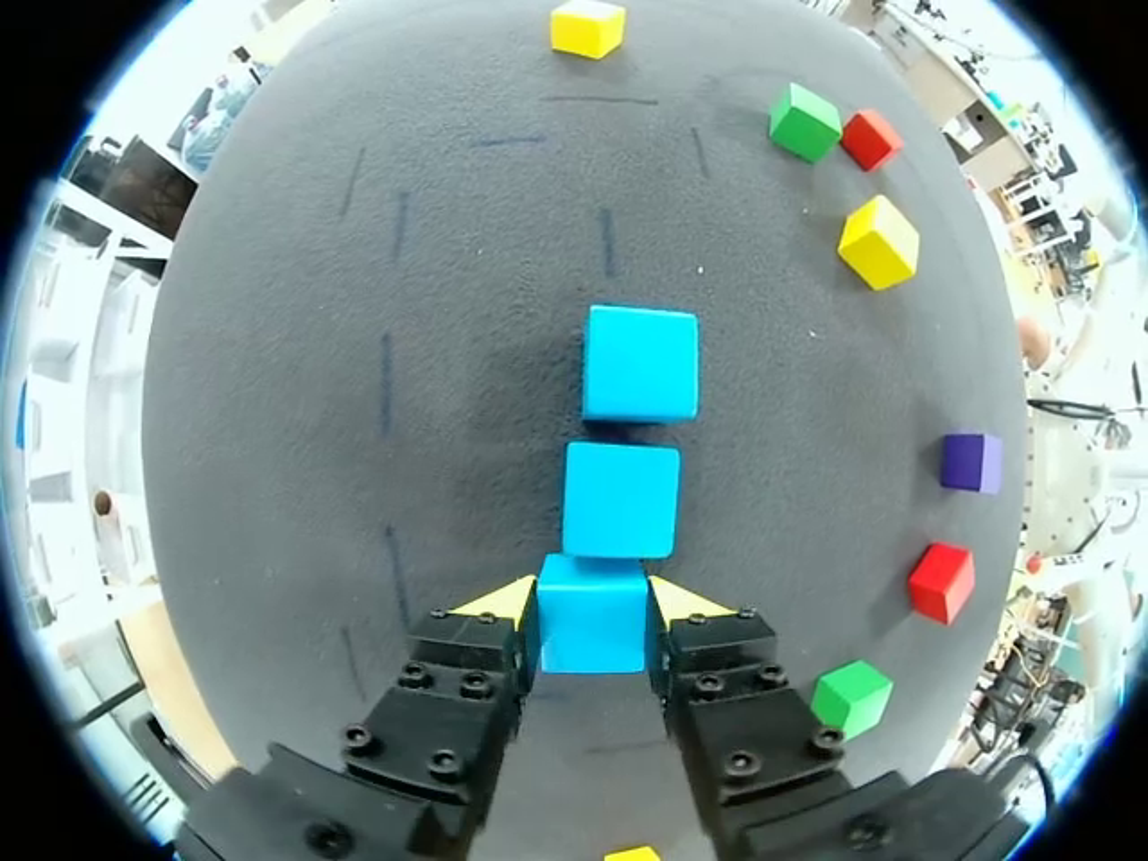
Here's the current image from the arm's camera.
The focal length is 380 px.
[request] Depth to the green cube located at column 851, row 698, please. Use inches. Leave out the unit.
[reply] 4.3
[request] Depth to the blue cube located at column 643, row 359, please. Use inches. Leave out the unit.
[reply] 3.9
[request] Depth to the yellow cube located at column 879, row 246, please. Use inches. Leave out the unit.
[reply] 4.5
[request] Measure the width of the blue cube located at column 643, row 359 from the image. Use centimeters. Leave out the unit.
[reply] 3.1
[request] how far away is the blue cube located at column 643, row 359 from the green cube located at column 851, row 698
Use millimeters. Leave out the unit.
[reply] 174
